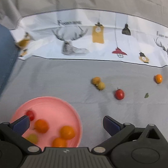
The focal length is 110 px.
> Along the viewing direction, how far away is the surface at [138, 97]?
38.0cm
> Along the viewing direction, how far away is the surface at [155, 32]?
55.8cm
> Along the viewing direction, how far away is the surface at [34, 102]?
31.0cm
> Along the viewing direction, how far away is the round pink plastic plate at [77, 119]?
29.0cm
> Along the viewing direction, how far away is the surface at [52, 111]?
31.1cm
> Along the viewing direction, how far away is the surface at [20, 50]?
48.7cm
